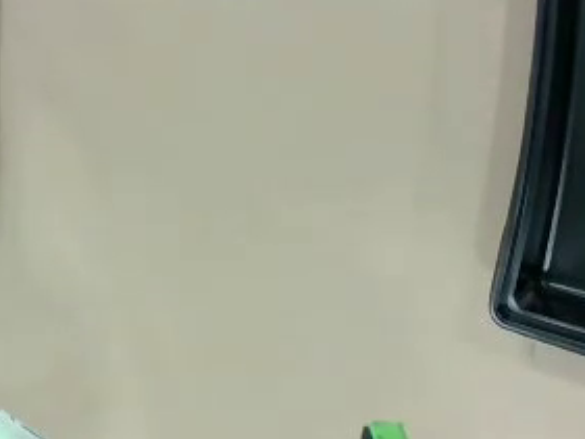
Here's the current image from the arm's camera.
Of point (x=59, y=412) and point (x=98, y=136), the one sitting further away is point (x=59, y=412).
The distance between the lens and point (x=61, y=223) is 46.6 centimetres.
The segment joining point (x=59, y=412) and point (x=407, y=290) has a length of 28.8 centimetres.
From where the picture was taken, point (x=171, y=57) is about 39.5 centimetres away.
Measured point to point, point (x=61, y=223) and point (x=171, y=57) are 14.4 centimetres apart.
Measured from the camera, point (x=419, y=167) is 32.9 centimetres away.
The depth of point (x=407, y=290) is 34.2 centimetres.
